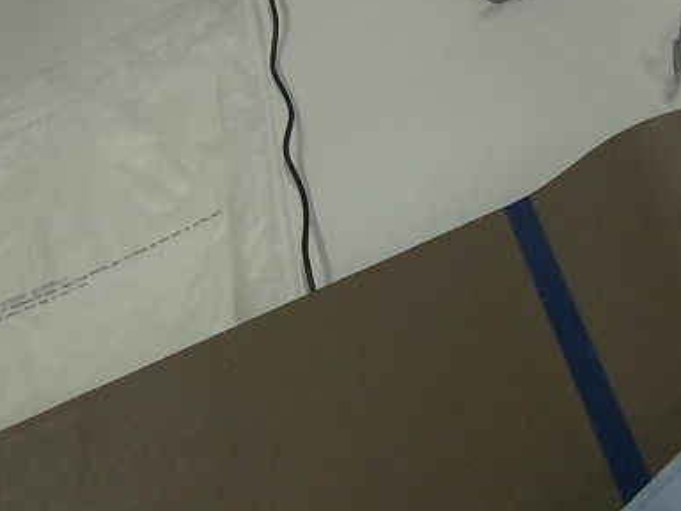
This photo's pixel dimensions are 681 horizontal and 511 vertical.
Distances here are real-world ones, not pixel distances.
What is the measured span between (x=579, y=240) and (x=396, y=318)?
0.071m

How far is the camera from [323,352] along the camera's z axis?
0.304m

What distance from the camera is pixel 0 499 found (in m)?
0.334

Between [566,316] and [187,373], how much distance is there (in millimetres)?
149

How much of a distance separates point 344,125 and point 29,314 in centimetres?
23.7

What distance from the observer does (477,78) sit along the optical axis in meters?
0.488

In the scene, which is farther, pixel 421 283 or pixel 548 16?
pixel 548 16

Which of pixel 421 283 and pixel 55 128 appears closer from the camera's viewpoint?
pixel 421 283

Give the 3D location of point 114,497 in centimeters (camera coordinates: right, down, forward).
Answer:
(-8.3, 8.9, 31.1)

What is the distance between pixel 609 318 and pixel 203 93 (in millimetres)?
401

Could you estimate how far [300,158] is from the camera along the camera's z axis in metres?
0.517

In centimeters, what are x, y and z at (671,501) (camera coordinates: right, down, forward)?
(8.6, 6.4, 20.9)

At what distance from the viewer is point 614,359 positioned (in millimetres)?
254

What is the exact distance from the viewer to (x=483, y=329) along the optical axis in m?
0.280

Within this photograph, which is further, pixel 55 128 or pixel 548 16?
pixel 55 128

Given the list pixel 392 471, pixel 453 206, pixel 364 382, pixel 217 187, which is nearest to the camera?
pixel 392 471

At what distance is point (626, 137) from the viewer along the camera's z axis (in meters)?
0.286

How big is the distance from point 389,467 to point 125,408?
0.118 meters

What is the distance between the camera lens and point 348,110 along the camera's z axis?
521 millimetres

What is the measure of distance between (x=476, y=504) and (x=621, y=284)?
85 millimetres

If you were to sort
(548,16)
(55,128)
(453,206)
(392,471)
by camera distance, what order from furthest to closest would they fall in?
(55,128) → (548,16) → (453,206) → (392,471)

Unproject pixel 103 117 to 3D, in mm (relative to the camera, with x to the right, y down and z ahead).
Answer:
(-173, -101, 625)

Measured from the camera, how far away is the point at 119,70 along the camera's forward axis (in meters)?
0.650
